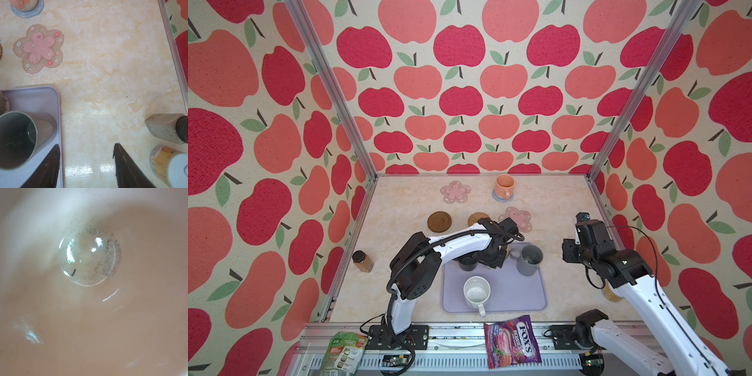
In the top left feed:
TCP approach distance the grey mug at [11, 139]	7.9 centimeters
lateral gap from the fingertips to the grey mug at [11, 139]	14.2 centimeters left
